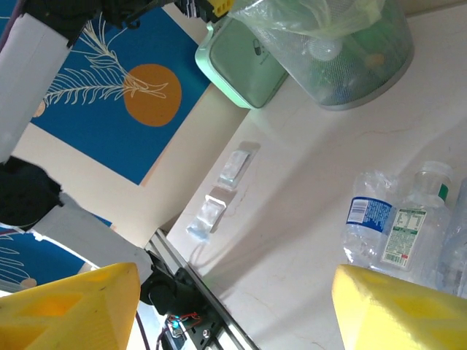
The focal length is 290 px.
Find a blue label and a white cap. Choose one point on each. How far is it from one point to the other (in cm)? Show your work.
Blue label: pixel (370, 213), depth ≈ 37.5 cm
White cap: pixel (432, 167), depth ≈ 36.3 cm
Difference in the image plane ≈ 9.6 cm
Depth difference = 37.5 - 36.3 = 1.2 cm
Straight-line distance = sqrt(difference in the image plane^2 + depth difference^2) = sqrt(9.6^2 + 1.2^2) = 9.7 cm
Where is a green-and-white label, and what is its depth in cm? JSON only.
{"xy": [409, 220], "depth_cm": 33.2}
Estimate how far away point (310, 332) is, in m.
0.400
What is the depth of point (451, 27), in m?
0.513
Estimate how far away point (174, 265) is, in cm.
70.4
